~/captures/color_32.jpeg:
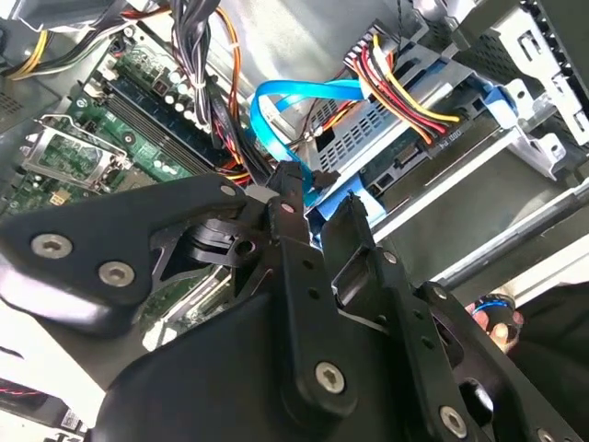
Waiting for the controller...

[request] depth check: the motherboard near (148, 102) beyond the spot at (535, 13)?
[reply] yes
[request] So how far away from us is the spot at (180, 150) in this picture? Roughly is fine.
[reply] approximately 310mm
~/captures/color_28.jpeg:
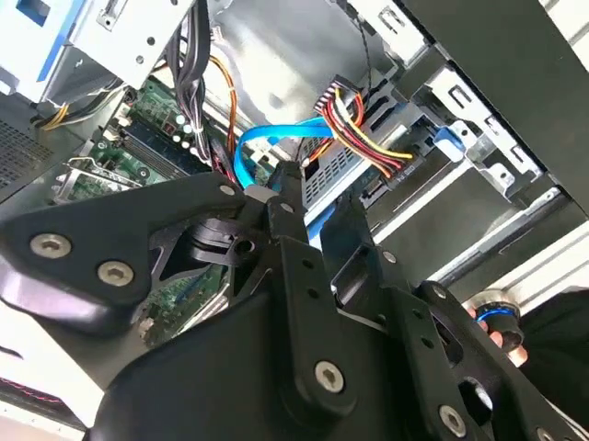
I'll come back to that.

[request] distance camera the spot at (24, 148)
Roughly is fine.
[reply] approximately 300mm
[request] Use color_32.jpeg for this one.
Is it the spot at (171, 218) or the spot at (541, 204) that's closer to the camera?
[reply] the spot at (171, 218)
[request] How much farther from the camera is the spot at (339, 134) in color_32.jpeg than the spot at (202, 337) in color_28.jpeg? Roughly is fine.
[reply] 165mm
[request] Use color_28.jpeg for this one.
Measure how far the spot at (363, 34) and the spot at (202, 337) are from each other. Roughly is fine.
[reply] approximately 293mm
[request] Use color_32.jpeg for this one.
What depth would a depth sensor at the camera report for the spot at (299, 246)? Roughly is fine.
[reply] approximately 95mm
